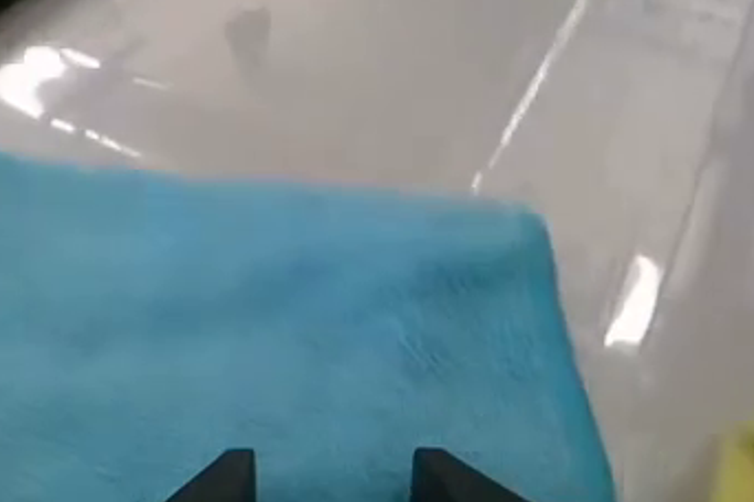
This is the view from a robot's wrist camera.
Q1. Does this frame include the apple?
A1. no

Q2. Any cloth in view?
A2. yes

